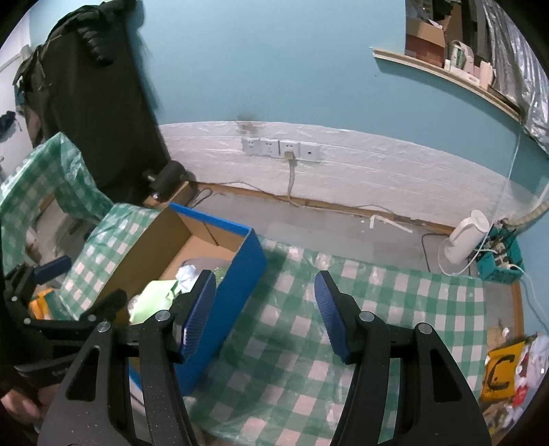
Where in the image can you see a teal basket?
(503, 254)

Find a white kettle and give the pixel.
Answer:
(463, 240)

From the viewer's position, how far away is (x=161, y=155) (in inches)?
40.45

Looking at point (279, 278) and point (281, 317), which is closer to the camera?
point (281, 317)

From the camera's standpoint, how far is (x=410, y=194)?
0.758 meters

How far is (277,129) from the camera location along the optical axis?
77.8 centimetres

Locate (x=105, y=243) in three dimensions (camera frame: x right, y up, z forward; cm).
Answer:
(-49.4, -6.7, 51.5)

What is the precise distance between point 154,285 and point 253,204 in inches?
29.41

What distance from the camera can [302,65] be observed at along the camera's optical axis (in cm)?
54.6

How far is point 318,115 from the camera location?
675 mm

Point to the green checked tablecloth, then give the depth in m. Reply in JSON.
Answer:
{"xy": [395, 309], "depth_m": 0.330}

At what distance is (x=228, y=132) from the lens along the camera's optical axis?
2.825 feet

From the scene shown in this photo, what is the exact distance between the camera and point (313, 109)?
663 millimetres

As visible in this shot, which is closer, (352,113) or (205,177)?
(352,113)

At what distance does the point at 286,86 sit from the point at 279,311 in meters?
0.690

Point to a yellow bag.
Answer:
(501, 374)

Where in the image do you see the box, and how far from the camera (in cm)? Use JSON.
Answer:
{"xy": [237, 292], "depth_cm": 31.9}

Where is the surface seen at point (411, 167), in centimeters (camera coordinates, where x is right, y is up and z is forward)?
(57.4, 21.5, 66.6)

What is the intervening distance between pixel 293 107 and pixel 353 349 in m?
0.776

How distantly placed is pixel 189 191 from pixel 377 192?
95.8cm

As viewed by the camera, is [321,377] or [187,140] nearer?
[321,377]

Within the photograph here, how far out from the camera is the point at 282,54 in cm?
53.6
